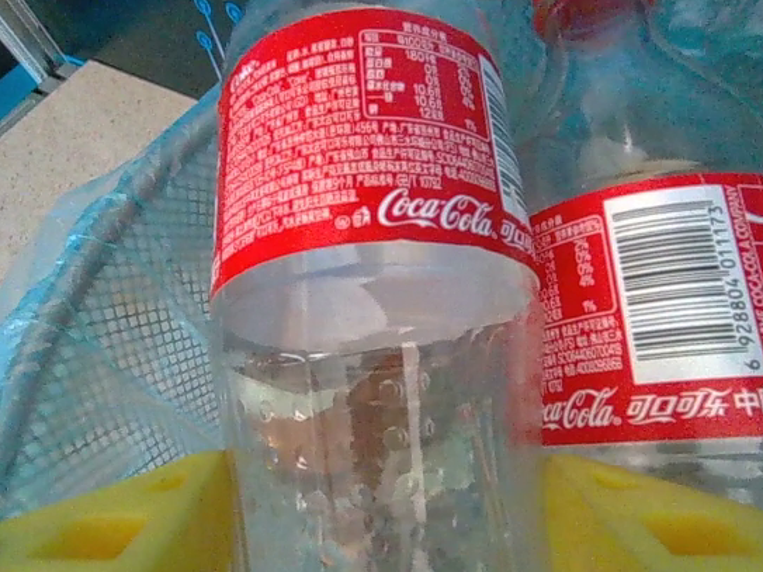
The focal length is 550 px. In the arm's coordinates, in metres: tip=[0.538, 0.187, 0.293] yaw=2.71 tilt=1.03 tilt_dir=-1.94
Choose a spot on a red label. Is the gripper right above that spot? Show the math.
Red label: at (366, 118)
Where the gripper would land: (389, 484)
Gap right in the picture ≈ 0.000 m
Gap up in the picture ≈ 0.050 m
Picture right, in the arm's axes = (cos(yaw), sin(yaw)) = (cos(2.71), sin(2.71)) = (-0.908, 0.418)
Picture up, in the arm's axes = (-sin(yaw), cos(yaw)) = (-0.418, -0.908)
Move = gap right × picture right + gap up × picture up = 0.000 × (-0.908, 0.418) + 0.050 × (-0.418, -0.908) = (-0.021, -0.045) m
Target = tip + move = (0.538, 0.187) + (-0.021, -0.045) = (0.517, 0.142) m
Distance to move = √((-0.021)² + (-0.045)²) = 0.050 m
Lined up (within 0.02 m)? 0.050 ≥ 0.02, so no
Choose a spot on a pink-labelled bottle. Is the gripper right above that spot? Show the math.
Pink-labelled bottle: at (377, 312)
Where the gripper would land: (389, 484)
Gap right in the picture ≈ 0.001 m
Gap up in the picture ≈ 0.019 m
Picture right, in the arm's axes = (cos(yaw), sin(yaw)) = (cos(2.71), sin(2.71)) = (-0.908, 0.418)
Picture up, in the arm's axes = (-sin(yaw), cos(yaw)) = (-0.418, -0.908)
Move = gap right × picture right + gap up × picture up = 0.001 × (-0.908, 0.418) + 0.019 × (-0.418, -0.908) = (-0.009, -0.017) m
Target = tip + move = (0.538, 0.187) + (-0.009, -0.017) = (0.529, 0.170) m
Distance to move = √((-0.009)² + (-0.017)²) = 0.019 m
Lined up (within 0.02 m)? 0.019 < 0.02, so yes
